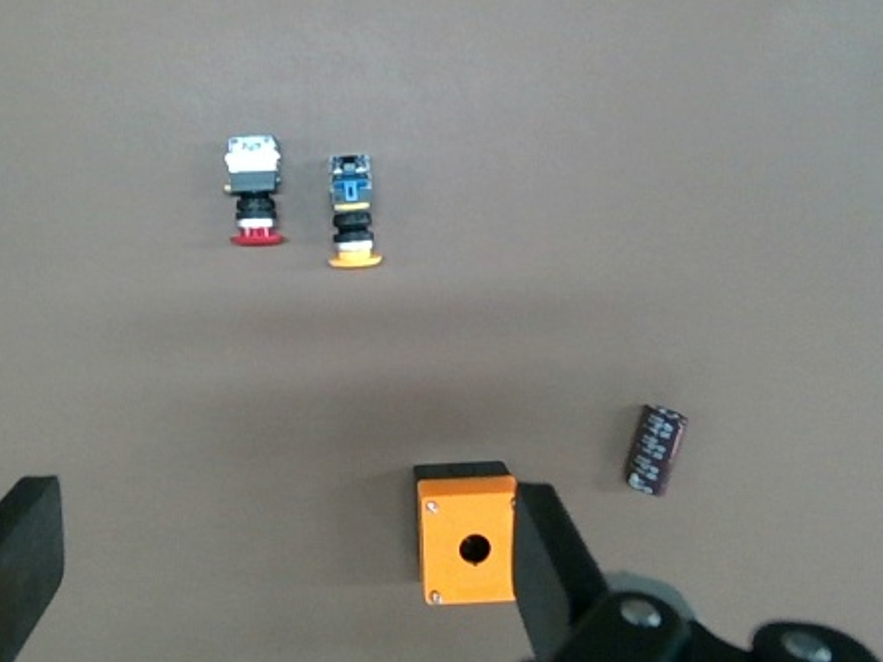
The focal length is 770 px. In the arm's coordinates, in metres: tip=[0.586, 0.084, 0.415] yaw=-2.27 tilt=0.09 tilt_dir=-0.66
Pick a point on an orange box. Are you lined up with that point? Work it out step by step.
Orange box: at (466, 511)
Going straight down, the gripper lands at: (328, 287)
Error right in the picture ≈ 0.095 m
Error up in the picture ≈ -0.152 m
Picture right, in the arm's axes = (cos(yaw), sin(yaw)) = (cos(-2.27), sin(-2.27)) = (-0.644, -0.765)
Picture up, in the arm's axes = (-sin(yaw), cos(yaw)) = (0.765, -0.644)
Move = error right × picture right + error up × picture up = 0.095 × (-0.644, -0.765) + (-0.152) × (0.765, -0.644) = (-0.177, 0.025) m
Goal = tip + move = (0.586, 0.084) + (-0.177, 0.025) = (0.409, 0.109) m
Distance to move = √((-0.177)² + 0.025²) = 0.179 m
Lined up (within 0.02 m)? 0.179 ≥ 0.02, so no
